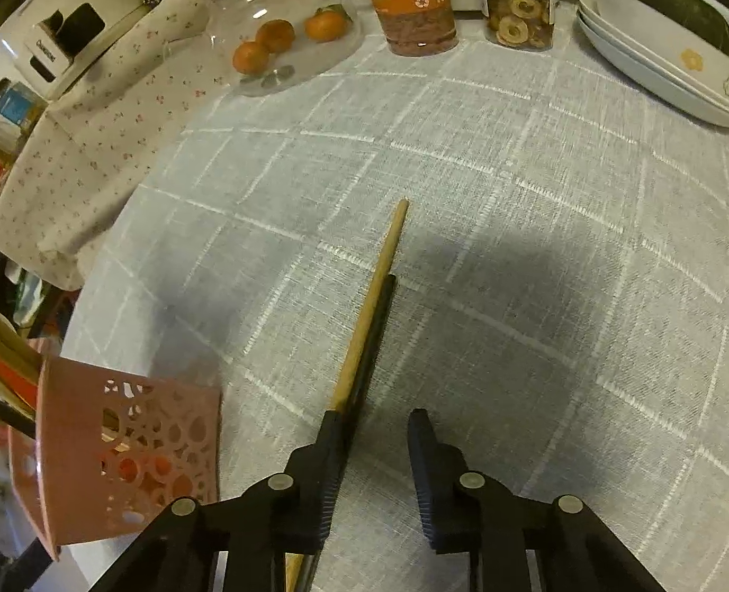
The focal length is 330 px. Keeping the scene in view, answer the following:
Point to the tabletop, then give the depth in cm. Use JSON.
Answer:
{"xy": [560, 229], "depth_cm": 12.6}

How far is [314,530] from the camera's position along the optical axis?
0.060m

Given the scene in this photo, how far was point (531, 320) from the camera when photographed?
11.8 cm

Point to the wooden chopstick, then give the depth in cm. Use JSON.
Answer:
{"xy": [375, 293], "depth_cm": 14.0}

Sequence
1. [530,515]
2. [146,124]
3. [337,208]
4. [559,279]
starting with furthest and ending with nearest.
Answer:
[146,124]
[337,208]
[559,279]
[530,515]

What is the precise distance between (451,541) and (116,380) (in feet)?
0.403

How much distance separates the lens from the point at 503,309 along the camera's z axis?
0.123 m

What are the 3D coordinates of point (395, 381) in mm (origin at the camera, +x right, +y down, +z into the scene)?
(12, 34, 126)

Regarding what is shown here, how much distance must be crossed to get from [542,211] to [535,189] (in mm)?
13

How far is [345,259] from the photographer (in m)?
0.152

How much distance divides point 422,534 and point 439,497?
0.177 ft

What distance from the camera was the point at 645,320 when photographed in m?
0.101

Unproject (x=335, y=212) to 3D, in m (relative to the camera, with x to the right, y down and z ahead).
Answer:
(-0.015, -0.043, 0.164)

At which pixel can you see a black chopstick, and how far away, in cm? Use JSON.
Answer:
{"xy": [377, 324], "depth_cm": 13.6}

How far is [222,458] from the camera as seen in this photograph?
13.9 centimetres

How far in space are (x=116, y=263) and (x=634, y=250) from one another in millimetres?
365

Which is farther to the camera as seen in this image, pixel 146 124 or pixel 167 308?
pixel 146 124

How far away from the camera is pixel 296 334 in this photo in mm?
147

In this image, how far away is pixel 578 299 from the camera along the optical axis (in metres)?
0.114

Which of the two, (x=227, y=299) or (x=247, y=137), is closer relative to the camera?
(x=227, y=299)
